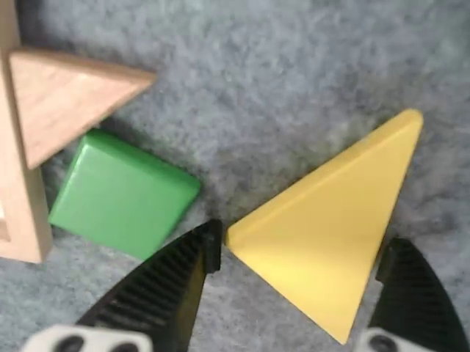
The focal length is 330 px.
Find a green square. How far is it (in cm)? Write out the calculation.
Location: (123, 198)
Edge pixels: (67, 173), (175, 223)
Apparent size = √((175 - 67)² + (223 - 173)²) = 119 px
Real size ≈ 3.4 cm
Distance from the camera = focal length × real size / apparent size = 330 × 3.4 / 119 = 9.4 cm
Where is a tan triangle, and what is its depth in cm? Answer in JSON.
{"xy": [66, 92], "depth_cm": 8.3}
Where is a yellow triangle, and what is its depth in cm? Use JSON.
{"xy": [312, 240], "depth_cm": 10.5}
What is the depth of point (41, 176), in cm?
10.3
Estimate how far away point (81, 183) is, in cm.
9.7
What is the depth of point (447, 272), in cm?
11.8
